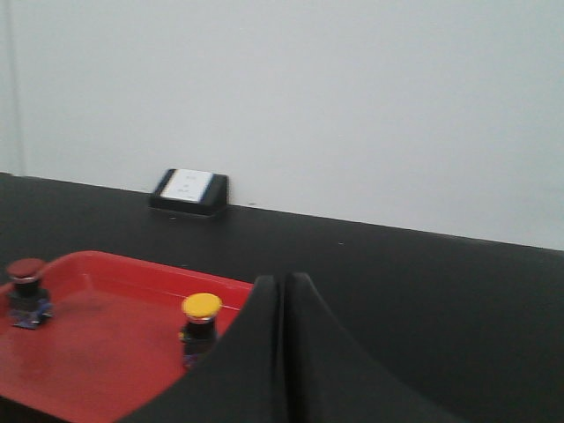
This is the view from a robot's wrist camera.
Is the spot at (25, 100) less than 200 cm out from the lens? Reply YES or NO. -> YES
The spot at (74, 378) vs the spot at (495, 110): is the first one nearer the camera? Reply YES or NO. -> YES
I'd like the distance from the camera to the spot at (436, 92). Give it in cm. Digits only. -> 80.5
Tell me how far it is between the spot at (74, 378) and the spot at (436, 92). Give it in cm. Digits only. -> 72.0
